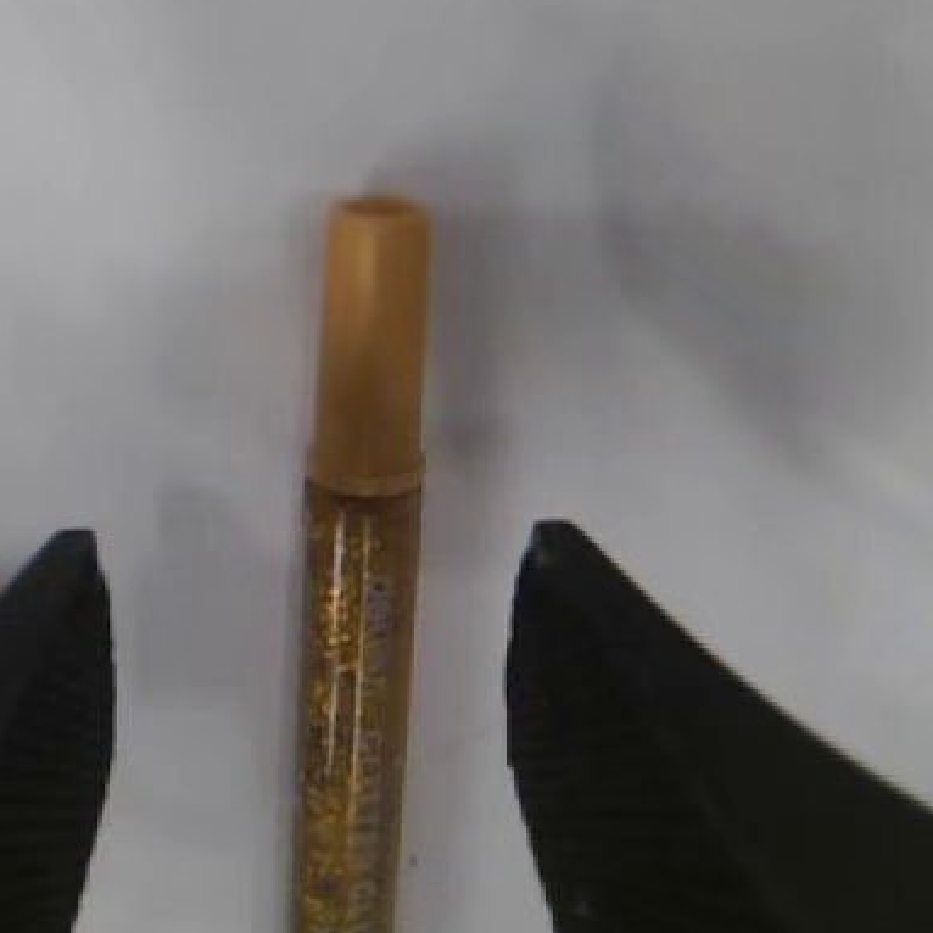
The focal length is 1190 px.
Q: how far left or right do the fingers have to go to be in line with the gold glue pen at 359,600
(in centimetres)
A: Right by 0.7 cm
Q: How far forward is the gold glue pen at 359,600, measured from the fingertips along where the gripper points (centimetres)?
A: 1.2 cm
